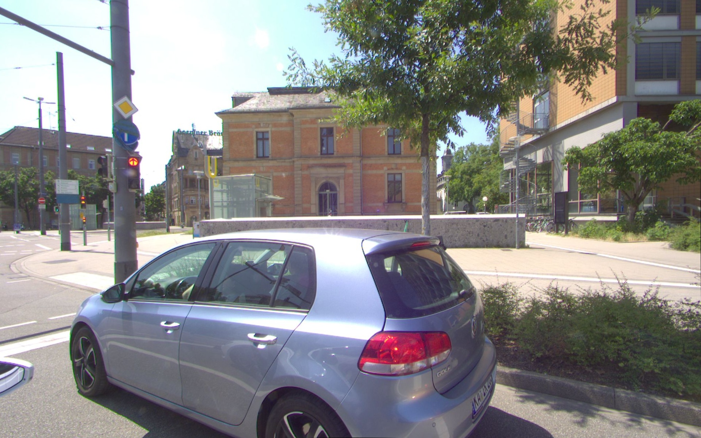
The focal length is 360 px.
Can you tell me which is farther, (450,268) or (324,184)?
(324,184)

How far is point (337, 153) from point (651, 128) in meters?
21.9

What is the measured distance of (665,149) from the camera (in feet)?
53.5

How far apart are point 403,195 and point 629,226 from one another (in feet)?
57.2

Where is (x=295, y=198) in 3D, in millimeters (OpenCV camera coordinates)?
(-5202, -2405, 33415)

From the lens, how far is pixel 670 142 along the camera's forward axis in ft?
54.0

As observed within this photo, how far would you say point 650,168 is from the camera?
54.7 ft

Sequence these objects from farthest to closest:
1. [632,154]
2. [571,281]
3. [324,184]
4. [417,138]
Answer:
1. [324,184]
2. [632,154]
3. [571,281]
4. [417,138]

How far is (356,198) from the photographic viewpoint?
3253 centimetres

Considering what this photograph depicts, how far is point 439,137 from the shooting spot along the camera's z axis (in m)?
5.28

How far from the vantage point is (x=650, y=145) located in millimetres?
16902

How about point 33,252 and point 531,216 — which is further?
point 531,216

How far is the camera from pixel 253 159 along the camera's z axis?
33.7 m

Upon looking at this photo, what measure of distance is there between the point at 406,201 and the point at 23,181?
66.7 metres

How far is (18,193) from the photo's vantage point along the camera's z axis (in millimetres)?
61184

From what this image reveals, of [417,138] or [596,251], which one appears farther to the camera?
[596,251]

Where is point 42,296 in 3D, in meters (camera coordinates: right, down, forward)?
(-6.77, 1.49, 7.87)

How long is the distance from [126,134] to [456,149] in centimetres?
821

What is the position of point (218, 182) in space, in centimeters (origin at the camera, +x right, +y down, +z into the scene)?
(-919, -291, 2493)

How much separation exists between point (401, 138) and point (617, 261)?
917cm

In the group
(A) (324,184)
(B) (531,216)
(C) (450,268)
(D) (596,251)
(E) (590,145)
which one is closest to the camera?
(C) (450,268)

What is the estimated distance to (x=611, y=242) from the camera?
17.3 m

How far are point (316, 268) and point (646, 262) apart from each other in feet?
39.0
